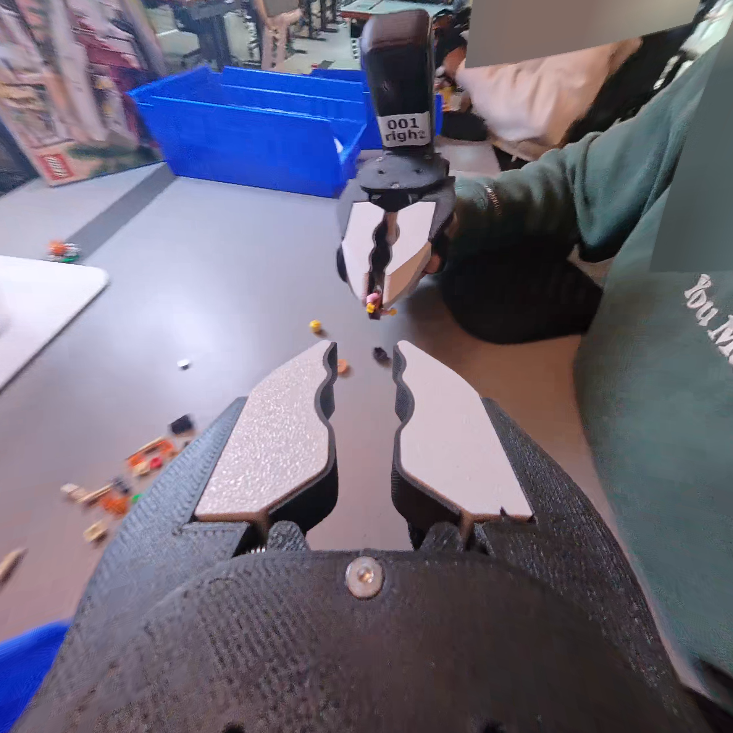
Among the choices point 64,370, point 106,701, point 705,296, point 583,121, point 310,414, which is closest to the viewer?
point 106,701

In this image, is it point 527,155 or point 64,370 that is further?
point 527,155

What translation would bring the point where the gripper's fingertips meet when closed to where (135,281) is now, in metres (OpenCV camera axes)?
(-0.254, -0.084, 0.193)

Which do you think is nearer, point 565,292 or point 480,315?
point 480,315

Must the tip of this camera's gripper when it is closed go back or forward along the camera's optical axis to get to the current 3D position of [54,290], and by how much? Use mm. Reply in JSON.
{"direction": "forward", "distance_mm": 172}

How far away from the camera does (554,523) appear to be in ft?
0.20

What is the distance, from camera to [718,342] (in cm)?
17.6

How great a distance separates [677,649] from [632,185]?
1.202 ft

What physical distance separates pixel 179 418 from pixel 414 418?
0.715 ft

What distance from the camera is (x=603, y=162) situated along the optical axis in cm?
31.7

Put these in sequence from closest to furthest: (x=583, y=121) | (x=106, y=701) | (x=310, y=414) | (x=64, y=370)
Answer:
(x=106, y=701), (x=310, y=414), (x=64, y=370), (x=583, y=121)

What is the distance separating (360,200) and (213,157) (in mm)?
358

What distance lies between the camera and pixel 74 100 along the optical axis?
0.41 meters

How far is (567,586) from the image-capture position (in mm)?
52

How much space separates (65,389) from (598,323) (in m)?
0.46

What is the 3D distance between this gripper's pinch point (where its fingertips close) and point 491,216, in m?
0.29

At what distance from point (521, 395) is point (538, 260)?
199 mm

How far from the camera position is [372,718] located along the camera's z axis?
0.04 metres

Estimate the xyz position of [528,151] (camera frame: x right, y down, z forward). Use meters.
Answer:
(0.424, -0.563, 0.805)

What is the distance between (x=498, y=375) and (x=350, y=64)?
61.26 inches

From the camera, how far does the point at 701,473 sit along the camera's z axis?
6.69 inches

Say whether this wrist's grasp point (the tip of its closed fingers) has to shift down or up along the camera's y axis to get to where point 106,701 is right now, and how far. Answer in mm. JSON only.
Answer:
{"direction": "down", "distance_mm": 50}

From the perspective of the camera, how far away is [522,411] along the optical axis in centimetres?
26.9

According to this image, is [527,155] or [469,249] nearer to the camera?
[469,249]

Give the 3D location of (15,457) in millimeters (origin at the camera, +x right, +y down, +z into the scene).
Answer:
(-249, 65, 218)

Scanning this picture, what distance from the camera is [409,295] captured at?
1.162 feet

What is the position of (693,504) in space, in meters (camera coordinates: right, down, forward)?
(0.182, 0.077, 0.171)
